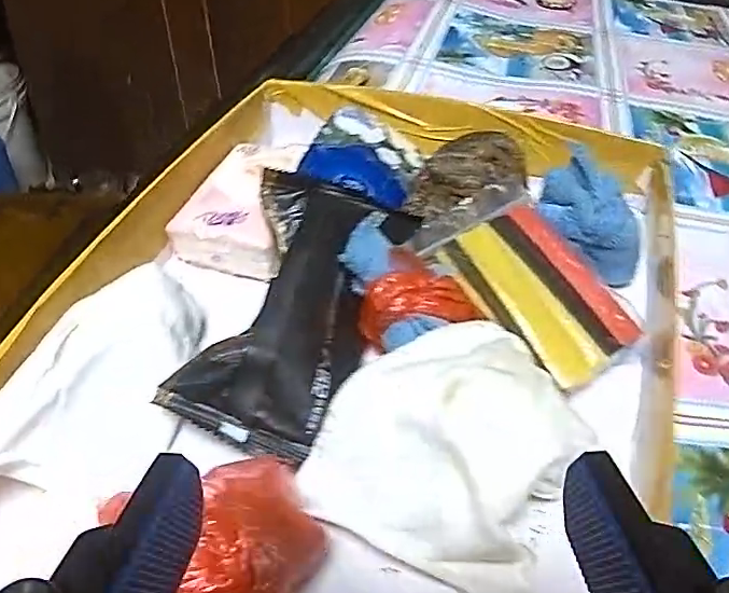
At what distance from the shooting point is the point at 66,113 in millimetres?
1617

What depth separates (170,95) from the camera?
1.56 meters

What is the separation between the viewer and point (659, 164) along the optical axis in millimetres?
306

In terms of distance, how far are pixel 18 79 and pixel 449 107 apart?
1.72 m

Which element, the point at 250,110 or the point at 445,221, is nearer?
the point at 445,221

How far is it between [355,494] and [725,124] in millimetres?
388

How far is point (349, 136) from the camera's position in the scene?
1.054ft

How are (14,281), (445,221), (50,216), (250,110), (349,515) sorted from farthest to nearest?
(50,216) > (14,281) > (250,110) > (445,221) > (349,515)

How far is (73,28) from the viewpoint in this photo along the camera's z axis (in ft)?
4.74

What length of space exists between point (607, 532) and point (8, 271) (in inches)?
32.77

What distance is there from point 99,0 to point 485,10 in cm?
117.6

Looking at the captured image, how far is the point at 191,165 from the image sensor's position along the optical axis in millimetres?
316

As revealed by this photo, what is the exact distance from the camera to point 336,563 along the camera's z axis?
20.0cm

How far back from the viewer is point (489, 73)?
0.47 metres

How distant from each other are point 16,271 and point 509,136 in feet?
2.19

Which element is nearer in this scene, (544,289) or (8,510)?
(8,510)

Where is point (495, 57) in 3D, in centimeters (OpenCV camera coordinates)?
(10.3, -18.9, 49.8)

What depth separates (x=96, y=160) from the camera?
66.61 inches

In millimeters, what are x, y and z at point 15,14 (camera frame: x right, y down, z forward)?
(-918, -733, 1459)

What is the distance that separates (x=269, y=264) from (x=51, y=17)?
1.53 meters

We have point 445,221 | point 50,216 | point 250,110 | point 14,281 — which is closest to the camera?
point 445,221

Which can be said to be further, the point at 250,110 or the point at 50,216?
the point at 50,216

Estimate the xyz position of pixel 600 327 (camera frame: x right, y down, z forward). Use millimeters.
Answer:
(91, 12, 247)
